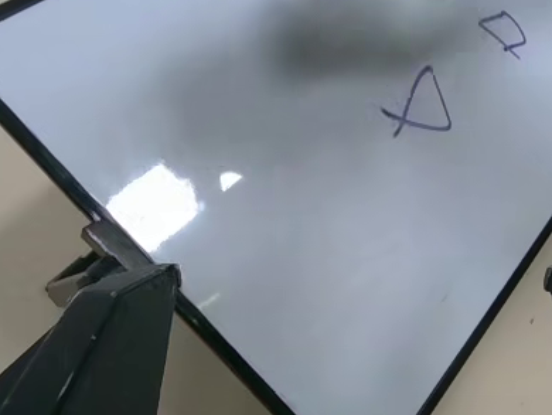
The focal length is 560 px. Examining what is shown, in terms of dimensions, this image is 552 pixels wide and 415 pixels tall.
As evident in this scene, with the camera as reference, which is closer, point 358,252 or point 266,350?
point 266,350

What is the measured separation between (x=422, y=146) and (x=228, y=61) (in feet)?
0.288

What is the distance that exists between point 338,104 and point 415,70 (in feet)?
0.151

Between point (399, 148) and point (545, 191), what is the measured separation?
0.081m

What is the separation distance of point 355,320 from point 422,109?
0.099m

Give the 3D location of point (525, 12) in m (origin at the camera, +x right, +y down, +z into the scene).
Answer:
(0.131, -0.103, 0.287)

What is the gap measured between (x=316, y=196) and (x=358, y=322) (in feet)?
0.162

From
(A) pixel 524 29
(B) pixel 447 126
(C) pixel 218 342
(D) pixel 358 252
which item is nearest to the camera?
(C) pixel 218 342

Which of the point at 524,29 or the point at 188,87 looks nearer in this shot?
the point at 188,87

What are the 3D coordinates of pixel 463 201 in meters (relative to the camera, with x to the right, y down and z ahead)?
(0.080, -0.002, 0.234)

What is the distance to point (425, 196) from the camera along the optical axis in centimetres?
22.8

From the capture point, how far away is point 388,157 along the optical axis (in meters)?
0.227

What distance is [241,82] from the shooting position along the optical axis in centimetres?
21.0

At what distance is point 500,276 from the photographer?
230mm

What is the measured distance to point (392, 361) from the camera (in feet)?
0.661

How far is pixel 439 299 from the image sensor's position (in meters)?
0.216

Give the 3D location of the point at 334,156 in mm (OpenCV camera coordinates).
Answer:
(23, -20, 217)

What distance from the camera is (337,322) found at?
198 millimetres

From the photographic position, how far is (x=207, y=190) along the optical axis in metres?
0.194

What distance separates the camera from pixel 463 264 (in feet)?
0.738

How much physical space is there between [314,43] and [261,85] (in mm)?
33

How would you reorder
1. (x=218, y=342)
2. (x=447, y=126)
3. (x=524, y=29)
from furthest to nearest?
(x=524, y=29)
(x=447, y=126)
(x=218, y=342)
